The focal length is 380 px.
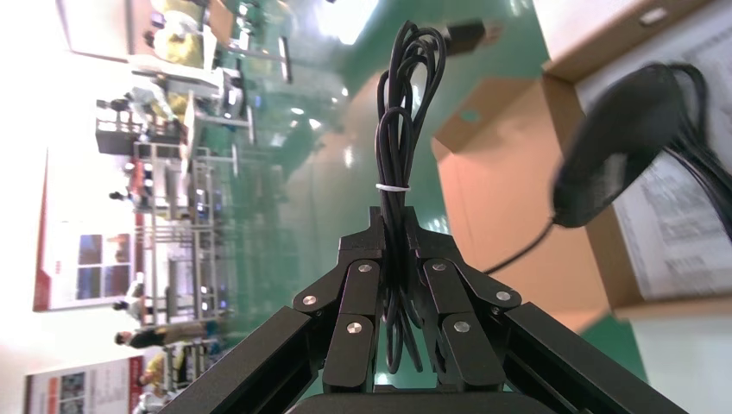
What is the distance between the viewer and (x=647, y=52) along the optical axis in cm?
33.8

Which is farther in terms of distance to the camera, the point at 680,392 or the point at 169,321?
the point at 169,321

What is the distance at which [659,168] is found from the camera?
1.081ft

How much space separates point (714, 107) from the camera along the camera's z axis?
29.8 centimetres

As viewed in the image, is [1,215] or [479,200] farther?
[1,215]

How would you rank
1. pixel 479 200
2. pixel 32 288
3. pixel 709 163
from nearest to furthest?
pixel 709 163, pixel 479 200, pixel 32 288

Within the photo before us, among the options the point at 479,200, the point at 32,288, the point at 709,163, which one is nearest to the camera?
the point at 709,163

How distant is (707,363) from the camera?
301 mm

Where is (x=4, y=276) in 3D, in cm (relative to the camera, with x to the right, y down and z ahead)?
(-474.4, 85.0, 488.4)

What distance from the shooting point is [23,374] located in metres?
4.715

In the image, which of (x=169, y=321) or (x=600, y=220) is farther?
(x=169, y=321)

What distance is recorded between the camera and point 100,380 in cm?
495.5

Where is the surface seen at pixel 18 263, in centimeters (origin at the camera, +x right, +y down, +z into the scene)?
(-464.3, 69.3, 496.3)

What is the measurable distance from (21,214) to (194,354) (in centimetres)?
305.9

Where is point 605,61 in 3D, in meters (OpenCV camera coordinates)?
(0.234, -0.147, 0.365)

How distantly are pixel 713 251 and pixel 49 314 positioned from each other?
663.8 cm

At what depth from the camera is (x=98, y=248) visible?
17.565 ft

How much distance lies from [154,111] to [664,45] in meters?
4.602

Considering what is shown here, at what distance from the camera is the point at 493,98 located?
16.43 inches

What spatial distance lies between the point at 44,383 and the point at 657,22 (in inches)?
261.87

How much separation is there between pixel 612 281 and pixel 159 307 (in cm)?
576.7

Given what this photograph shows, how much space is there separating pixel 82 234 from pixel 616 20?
659.7cm

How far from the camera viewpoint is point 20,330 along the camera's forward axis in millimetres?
4816
